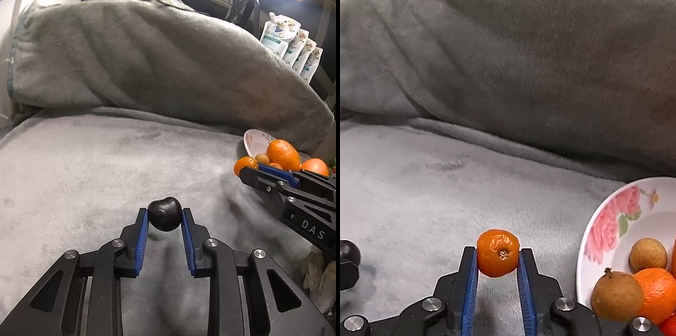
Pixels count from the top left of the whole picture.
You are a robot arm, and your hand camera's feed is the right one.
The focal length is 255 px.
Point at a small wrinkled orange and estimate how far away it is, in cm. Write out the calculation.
Location: (497, 259)
Endpoints: (498, 229), (498, 277)
Apparent span = 277 - 229 = 48 px
Physical span ≈ 2.3 cm
Distance from the camera = focal length · physical span / apparent span = 255 · 2.3 / 48 = 12.2 cm
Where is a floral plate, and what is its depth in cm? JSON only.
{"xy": [617, 216], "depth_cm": 16.1}
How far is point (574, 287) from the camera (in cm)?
15.1
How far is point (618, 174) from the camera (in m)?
0.221
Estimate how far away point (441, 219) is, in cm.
19.8
